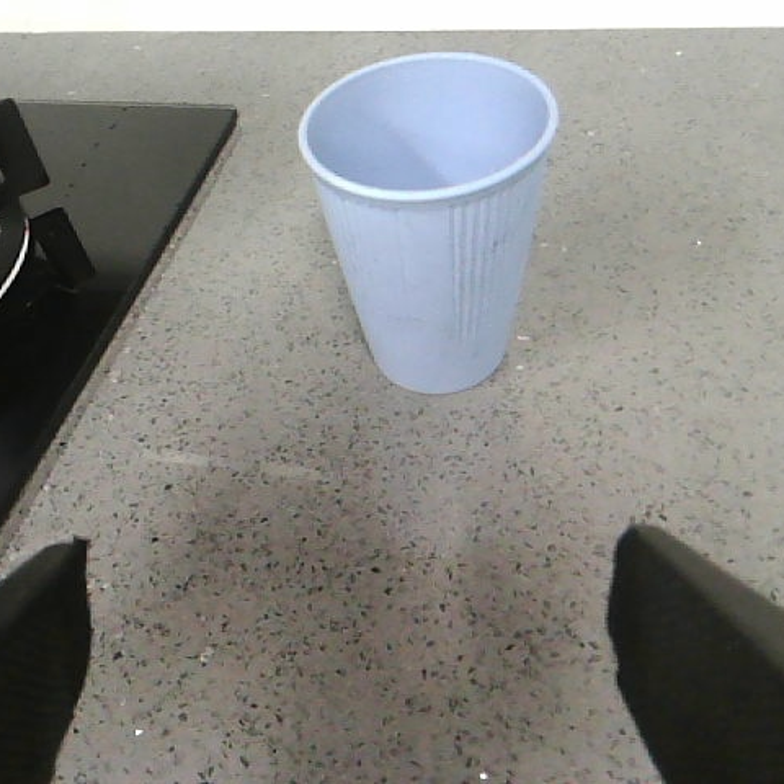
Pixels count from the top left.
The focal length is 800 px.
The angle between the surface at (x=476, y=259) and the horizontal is 82 deg.
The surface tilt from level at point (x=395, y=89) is 77 deg.
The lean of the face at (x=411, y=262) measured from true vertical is 9 deg.
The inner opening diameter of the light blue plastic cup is 0.08 metres.
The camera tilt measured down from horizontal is 50 deg.
